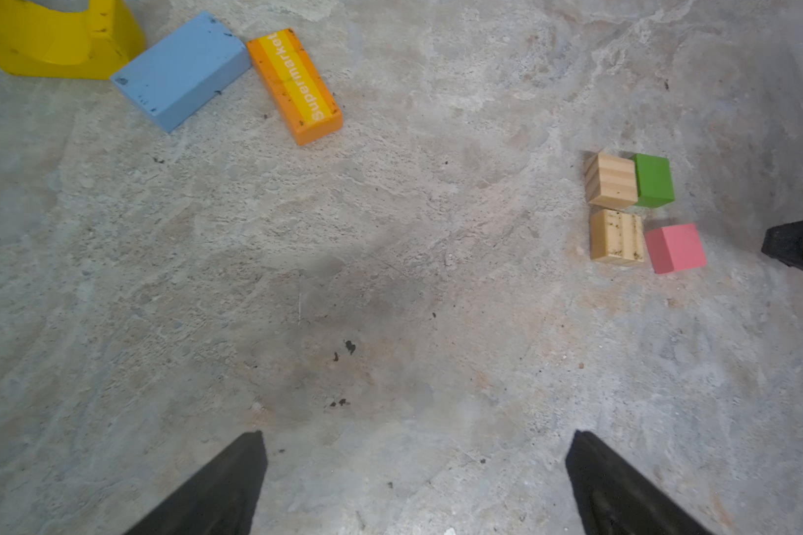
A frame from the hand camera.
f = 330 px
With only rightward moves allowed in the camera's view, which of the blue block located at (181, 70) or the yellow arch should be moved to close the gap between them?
the yellow arch
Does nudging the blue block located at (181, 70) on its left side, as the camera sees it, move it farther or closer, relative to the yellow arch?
farther
